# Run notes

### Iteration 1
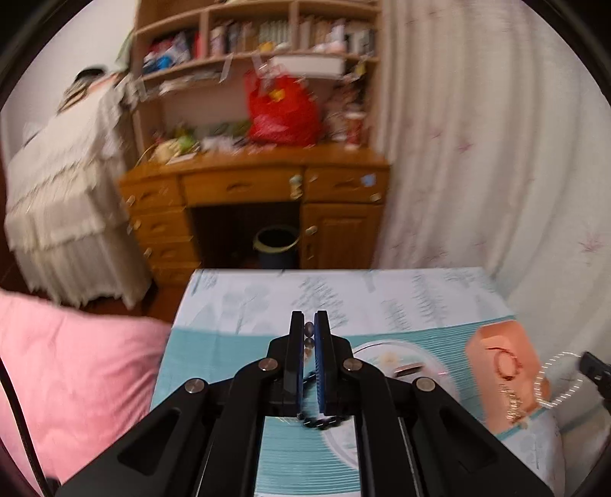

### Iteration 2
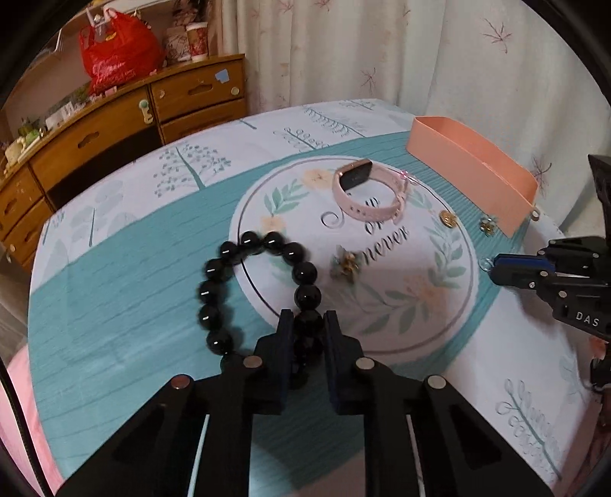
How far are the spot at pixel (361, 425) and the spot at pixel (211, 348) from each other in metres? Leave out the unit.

0.089

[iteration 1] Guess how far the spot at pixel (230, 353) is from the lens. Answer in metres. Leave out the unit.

0.309

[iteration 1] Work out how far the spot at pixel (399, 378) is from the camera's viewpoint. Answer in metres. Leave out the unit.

0.278

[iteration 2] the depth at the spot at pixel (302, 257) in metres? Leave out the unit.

0.149

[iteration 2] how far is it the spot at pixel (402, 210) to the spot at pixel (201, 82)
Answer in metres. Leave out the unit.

0.796

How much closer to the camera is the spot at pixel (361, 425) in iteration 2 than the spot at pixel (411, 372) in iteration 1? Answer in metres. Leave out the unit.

0.184

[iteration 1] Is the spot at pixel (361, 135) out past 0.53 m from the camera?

Yes

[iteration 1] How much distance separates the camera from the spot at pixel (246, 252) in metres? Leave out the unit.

1.535

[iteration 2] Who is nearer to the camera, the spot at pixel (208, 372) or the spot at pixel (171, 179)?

spot at pixel (208, 372)

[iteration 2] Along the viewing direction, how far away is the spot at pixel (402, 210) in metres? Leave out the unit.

0.181

